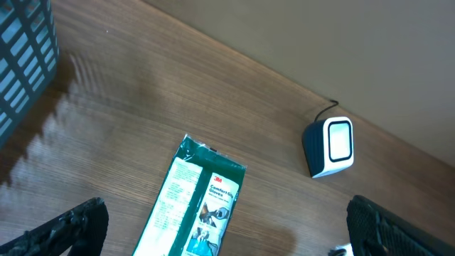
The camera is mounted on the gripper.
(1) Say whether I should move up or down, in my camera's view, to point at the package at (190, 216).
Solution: Down.
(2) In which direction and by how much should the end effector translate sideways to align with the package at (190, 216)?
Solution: 2.5 inches left.
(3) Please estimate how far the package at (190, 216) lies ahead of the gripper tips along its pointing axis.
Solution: Around 8.2 inches.
